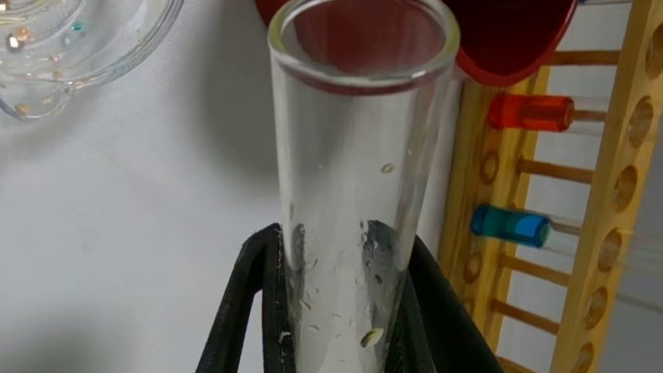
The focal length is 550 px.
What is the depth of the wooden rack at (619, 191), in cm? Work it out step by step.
Actual size ~ 9.2 cm
Edge pixels: (453, 155), (638, 202)
Size in pixels = sqrt((638 - 453)**2 + (202 - 155)**2) = 191 px
Distance from the camera = focal length * actual size / size in pixels = 550 * 9.2 / 191 = 26.5 cm
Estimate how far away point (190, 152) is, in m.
0.208
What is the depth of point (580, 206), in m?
0.413
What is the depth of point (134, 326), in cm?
21.4
